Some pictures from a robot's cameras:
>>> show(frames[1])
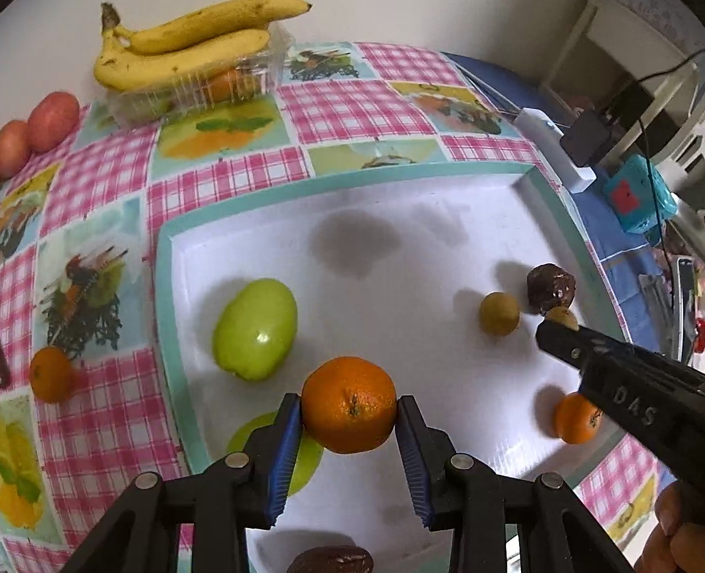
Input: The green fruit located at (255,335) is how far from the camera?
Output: 5.0 in
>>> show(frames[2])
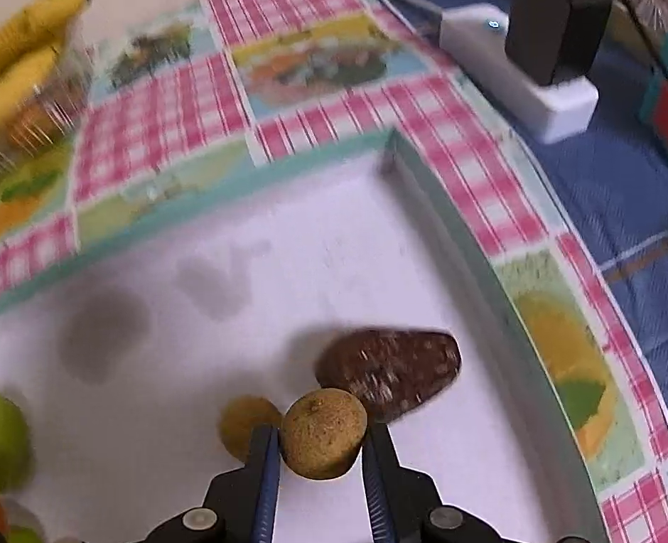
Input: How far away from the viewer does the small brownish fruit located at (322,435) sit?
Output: 4.0 in
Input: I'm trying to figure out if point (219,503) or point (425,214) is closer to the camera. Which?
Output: Point (219,503)
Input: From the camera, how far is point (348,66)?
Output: 10.4 in
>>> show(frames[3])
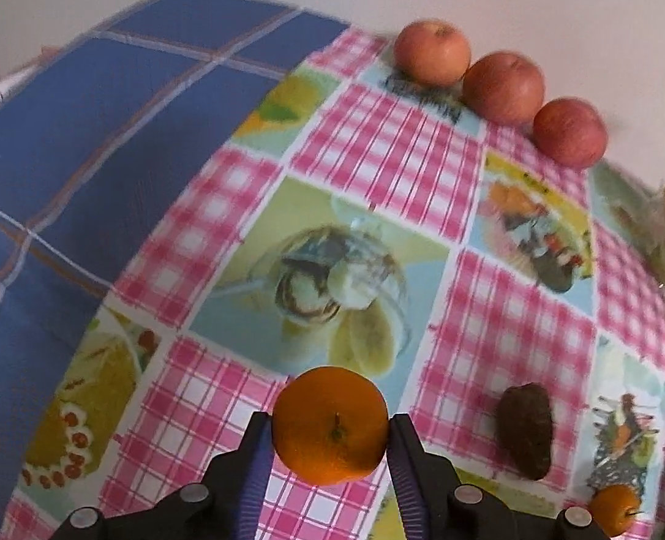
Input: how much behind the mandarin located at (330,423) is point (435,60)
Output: 7.7 in
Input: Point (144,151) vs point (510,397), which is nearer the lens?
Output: Point (510,397)
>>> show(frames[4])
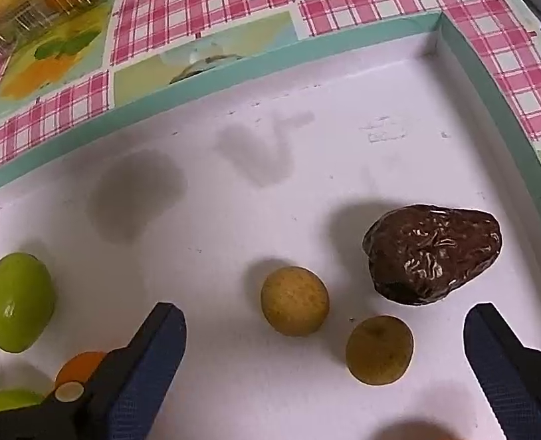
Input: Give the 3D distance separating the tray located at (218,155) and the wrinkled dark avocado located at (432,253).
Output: 4.4 in
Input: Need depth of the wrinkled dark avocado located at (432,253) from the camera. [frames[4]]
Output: 5.2 in
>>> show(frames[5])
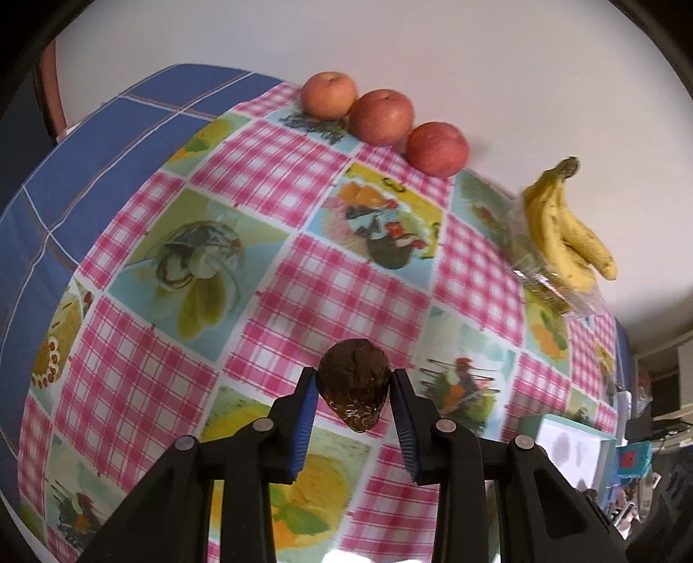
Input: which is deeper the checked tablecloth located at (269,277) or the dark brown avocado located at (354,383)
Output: The checked tablecloth
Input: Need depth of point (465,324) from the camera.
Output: 8.9 in
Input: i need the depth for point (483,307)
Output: 9.4 in
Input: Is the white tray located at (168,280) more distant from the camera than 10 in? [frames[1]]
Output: No
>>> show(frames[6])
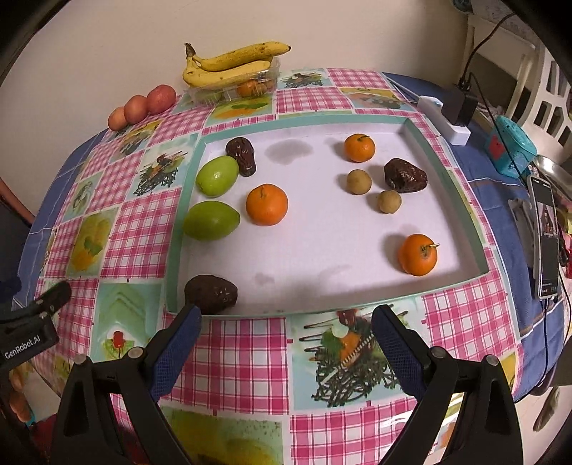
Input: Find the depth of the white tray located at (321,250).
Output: 7.7 in
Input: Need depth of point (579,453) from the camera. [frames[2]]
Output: 4.9 in
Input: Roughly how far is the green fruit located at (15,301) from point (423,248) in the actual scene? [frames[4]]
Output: 7.0 in
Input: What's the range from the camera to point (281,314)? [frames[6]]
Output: 6.4 in
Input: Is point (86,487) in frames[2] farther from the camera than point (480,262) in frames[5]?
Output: No
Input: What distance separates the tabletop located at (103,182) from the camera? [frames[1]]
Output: 7.4 in
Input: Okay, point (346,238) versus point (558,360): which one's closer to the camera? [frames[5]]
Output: Point (346,238)
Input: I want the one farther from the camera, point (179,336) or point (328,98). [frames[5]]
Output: Point (328,98)
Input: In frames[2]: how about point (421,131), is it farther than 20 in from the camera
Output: No
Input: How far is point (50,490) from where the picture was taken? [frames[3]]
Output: 4.9 in
